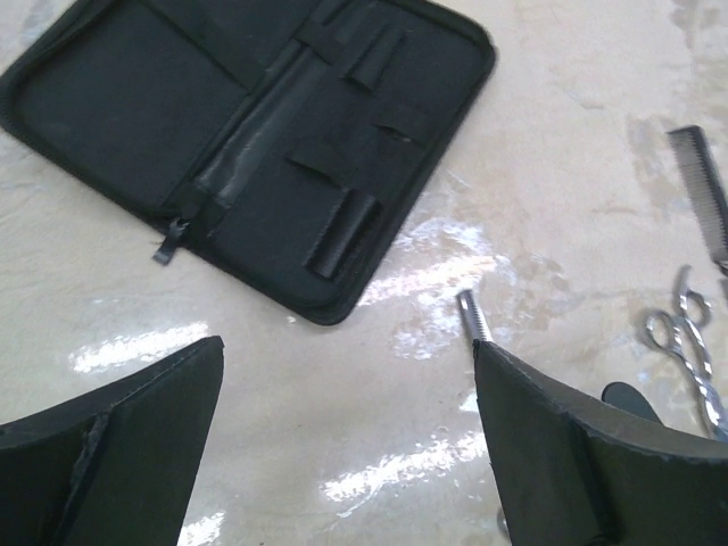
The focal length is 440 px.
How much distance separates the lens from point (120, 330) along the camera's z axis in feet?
0.79

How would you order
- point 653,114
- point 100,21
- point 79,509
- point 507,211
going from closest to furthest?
point 79,509 → point 100,21 → point 507,211 → point 653,114

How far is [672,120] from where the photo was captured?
0.33 m

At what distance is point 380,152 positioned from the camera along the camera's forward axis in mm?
264

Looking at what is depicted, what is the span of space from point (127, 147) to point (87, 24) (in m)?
0.06

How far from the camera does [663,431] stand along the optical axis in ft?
0.24

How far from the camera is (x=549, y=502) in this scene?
86mm

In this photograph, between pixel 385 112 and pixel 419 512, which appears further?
pixel 385 112

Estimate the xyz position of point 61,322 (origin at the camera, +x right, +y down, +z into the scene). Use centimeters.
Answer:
(-16.7, 2.5, 23.6)

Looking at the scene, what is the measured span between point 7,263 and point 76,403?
20.6cm

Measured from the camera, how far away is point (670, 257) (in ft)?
0.99

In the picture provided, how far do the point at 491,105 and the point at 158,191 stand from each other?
0.22 metres

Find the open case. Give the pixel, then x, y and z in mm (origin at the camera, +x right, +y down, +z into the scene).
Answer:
(250, 137), at (-71, -82, 261)

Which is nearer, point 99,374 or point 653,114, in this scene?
point 99,374

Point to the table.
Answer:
[535, 102]

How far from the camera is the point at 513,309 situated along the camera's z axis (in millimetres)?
278

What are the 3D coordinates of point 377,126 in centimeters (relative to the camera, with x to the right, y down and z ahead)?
(0.3, -9.1, 27.0)

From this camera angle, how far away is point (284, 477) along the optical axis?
9.36 inches

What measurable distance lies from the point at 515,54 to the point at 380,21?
0.334 ft
